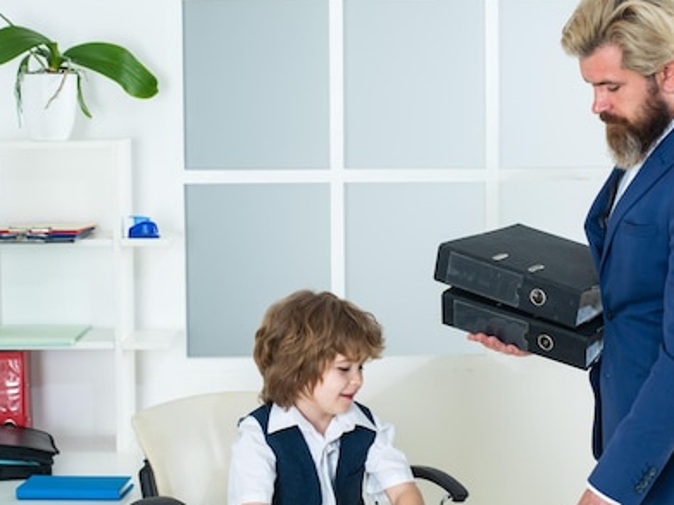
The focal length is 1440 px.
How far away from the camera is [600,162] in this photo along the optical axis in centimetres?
407

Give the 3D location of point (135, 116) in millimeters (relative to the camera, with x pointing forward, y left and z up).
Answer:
(4059, 563, 380)

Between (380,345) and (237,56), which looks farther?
(237,56)

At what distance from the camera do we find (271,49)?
4.05 m

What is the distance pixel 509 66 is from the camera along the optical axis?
4.05m

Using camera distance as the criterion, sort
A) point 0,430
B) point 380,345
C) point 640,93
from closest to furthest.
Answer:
point 640,93, point 380,345, point 0,430

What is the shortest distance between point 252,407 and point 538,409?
1064 millimetres

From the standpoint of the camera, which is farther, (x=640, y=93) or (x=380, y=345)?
(x=380, y=345)

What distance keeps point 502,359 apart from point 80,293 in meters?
1.22

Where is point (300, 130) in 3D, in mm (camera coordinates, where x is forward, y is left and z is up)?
(4071, 102, 345)

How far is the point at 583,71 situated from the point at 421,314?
1.74m

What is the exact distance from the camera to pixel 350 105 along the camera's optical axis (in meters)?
4.06

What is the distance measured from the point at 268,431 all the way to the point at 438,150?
1.40 meters

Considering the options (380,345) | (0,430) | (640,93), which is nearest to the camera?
(640,93)

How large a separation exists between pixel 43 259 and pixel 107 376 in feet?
1.24

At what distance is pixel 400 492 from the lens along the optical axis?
2.94 m

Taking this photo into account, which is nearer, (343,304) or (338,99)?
(343,304)

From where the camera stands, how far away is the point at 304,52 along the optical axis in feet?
13.3

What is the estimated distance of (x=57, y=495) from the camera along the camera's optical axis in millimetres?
3333

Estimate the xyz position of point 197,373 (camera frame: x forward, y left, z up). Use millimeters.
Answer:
(4114, 398, -344)

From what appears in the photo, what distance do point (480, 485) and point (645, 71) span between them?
201 cm

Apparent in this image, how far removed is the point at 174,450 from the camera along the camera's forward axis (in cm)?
325

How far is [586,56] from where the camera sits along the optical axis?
2.41m
